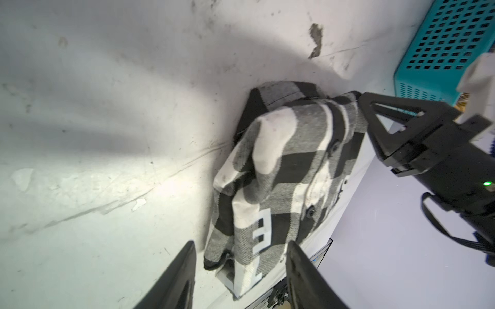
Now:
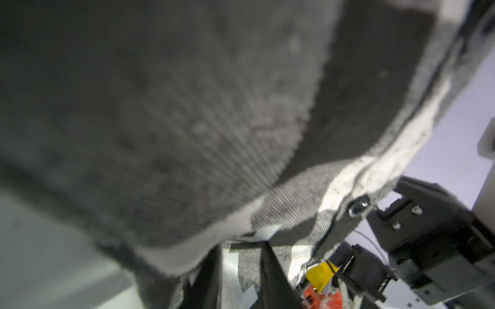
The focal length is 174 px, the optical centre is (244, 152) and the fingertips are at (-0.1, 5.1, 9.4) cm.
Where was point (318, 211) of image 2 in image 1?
[290, 211]
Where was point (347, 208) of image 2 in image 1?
[305, 213]
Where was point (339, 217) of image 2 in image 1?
[302, 218]
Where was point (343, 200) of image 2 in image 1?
[302, 208]
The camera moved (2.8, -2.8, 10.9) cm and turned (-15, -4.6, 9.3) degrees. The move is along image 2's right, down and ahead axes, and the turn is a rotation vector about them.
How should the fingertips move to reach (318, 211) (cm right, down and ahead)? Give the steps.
In image 1: (290, 211)
Lens distortion: small
With the camera's turn undone = (290, 211) rotated by (15, 4.6, -9.3) degrees = (308, 155)
Disparity in y = 155 - 211 = -56 px
Pixels from centre = 155 - 152 = 3 px
Depth = (focal length * move down - pixels from centre * move ahead) / disparity = (174 * (-2.8) - 3 * 10.9) / (-56) = (-487.2 - 32.7) / (-56) = -519.9 / (-56) = 9.3 cm
Right of the camera ~ 4.0 cm
Down from the camera ~ 2.9 cm
From the fingertips = (right, down, depth) - fingertips = (4.0, 2.9, 9.3) - (-0.1, 5.1, 9.4) = (4.1, -2.2, -0.1) cm
Between the fingers? no
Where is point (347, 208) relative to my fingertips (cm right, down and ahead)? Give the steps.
In image 1: (305, 213)
Lens distortion: small
With the camera's turn undone = (305, 213) rotated by (15, 4.6, -9.3) degrees = (323, 155)
Disparity in y = 155 - 208 = -53 px
Pixels from centre = 155 - 152 = 3 px
Depth = (focal length * move down - pixels from centre * move ahead) / disparity = (174 * (-2.8) - 3 * 10.9) / (-53) = (-487.2 - 32.7) / (-53) = -519.9 / (-53) = 9.8 cm
Right of the camera ~ 5.8 cm
Down from the camera ~ 3.0 cm
From the fingertips = (right, down, depth) - fingertips = (5.8, 3.0, 9.8) - (-0.1, 5.1, 9.4) = (5.9, -2.1, 0.4) cm
Between the fingers? no
